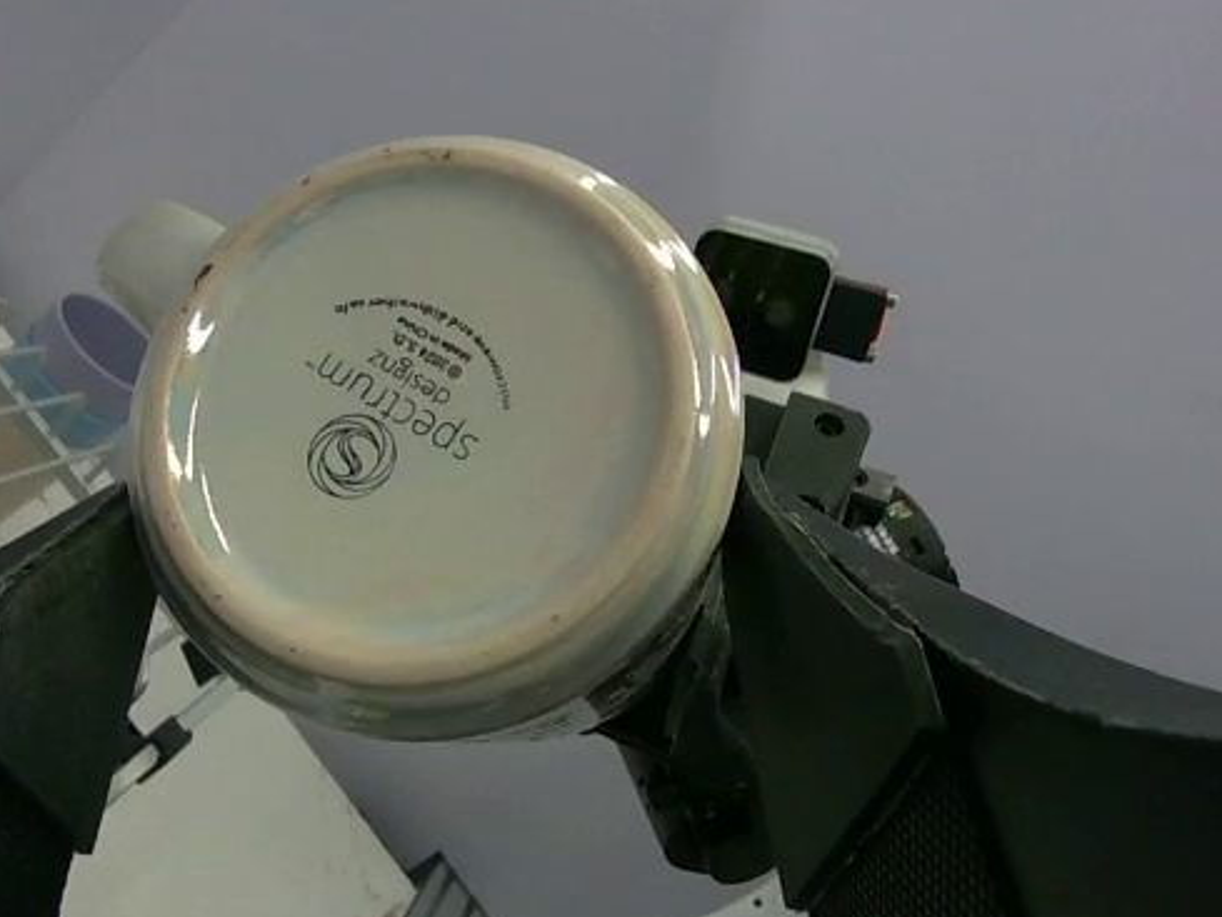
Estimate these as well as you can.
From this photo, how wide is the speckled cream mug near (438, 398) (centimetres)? Somewhere near 8.0 centimetres.
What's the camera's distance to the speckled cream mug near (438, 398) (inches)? Around 5.0 inches.
